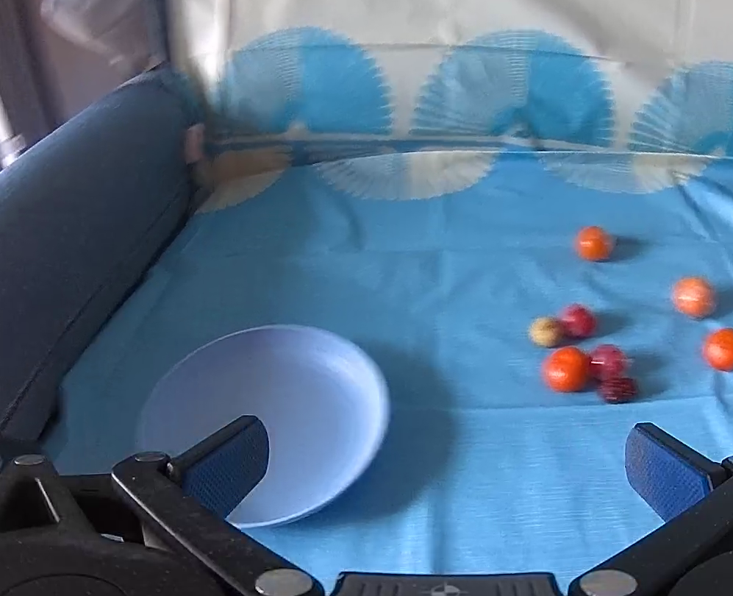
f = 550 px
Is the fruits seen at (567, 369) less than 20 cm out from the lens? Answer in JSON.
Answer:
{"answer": false}
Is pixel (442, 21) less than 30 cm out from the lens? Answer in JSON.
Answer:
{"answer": false}
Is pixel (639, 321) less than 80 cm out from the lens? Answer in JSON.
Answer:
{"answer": true}
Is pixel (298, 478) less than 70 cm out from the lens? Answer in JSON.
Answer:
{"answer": true}
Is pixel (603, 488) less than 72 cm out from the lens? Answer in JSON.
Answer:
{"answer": true}
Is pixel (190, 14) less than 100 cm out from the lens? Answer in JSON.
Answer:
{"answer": true}
